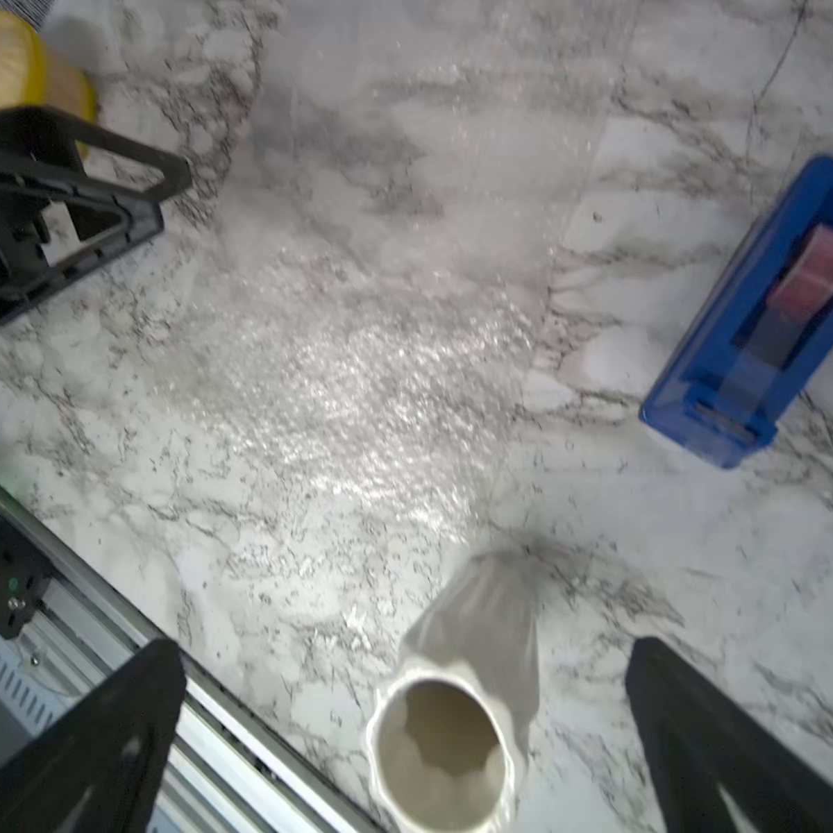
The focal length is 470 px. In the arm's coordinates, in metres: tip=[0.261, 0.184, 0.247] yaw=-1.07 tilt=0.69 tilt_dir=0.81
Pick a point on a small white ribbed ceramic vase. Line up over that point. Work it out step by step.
Small white ribbed ceramic vase: at (463, 678)
Spot straight below the gripper: (495, 556)
Gap right in the image: about 0.000 m
Gap up in the image: about -0.024 m
Image right, in the arm's axes = (cos(yaw), sin(yaw)) = (cos(-1.07), sin(-1.07)) = (0.480, -0.877)
Image up, in the arm's axes = (-sin(yaw), cos(yaw)) = (0.877, 0.480)
Move = gap right * image right + gap up * image up = 0.000 * (0.480, -0.877) + (-0.024) * (0.877, 0.480) = (-0.021, -0.012) m
New position = tip + move = (0.261, 0.184) + (-0.021, -0.012) = (0.240, 0.172) m
Length of the move = sqrt((-0.021)^2 + (-0.012)^2) = 0.024 m
Lined up to begin with (within 0.02 m)? 0.024 >= 0.02, so no
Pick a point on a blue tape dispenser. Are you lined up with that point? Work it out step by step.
Blue tape dispenser: at (815, 258)
Spot straight below the gripper: (495, 556)
Gap right in the image: about 0.166 m
Gap up in the image: about 0.145 m
Image right, in the arm's axes = (cos(yaw), sin(yaw)) = (cos(-1.07), sin(-1.07)) = (0.480, -0.877)
Image up, in the arm's axes = (-sin(yaw), cos(yaw)) = (0.877, 0.480)
Move = gap right * image right + gap up * image up = 0.166 * (0.480, -0.877) + 0.145 * (0.877, 0.480) = (0.207, -0.076) m
New position = tip + move = (0.261, 0.184) + (0.207, -0.076) = (0.468, 0.108) m
Length of the move = sqrt(0.207^2 + (-0.076)^2) = 0.221 m
Lined up (within 0.02 m)? 0.221 >= 0.02, so no
